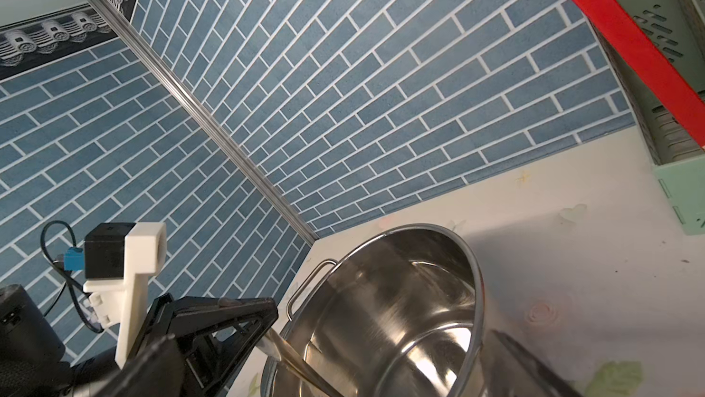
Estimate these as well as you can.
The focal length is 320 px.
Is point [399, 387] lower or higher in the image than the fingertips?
In the image, point [399, 387] appears lower than the fingertips.

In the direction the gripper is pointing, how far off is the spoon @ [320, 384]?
About 13.9 cm, forward only.

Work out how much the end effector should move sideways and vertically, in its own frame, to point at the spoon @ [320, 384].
Shift 0.3 cm to the left and 24.8 cm down.

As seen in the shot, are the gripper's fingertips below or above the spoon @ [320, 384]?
The gripper's fingertips appear above the spoon @ [320, 384] in the shot.

